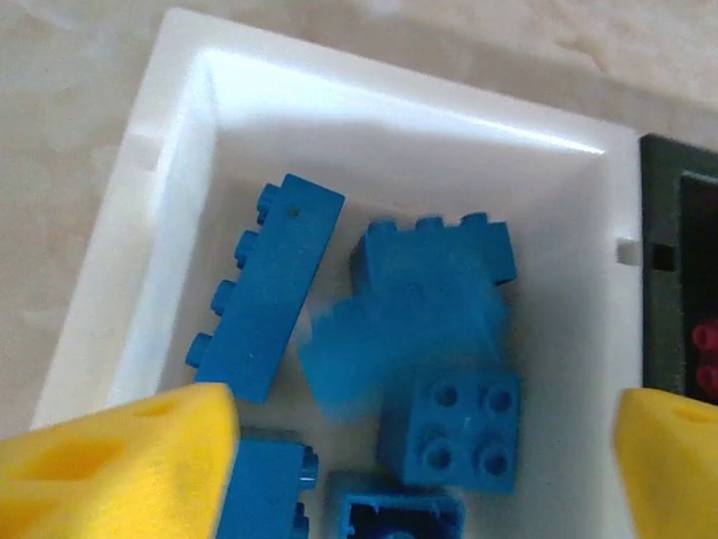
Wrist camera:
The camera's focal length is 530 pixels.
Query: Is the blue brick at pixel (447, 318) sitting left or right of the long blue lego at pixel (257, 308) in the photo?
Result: right
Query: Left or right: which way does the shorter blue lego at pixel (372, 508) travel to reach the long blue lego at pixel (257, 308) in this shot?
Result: left
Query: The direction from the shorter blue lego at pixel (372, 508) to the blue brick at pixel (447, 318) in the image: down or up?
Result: up
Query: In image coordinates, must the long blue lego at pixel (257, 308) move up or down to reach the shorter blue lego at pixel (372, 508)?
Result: down
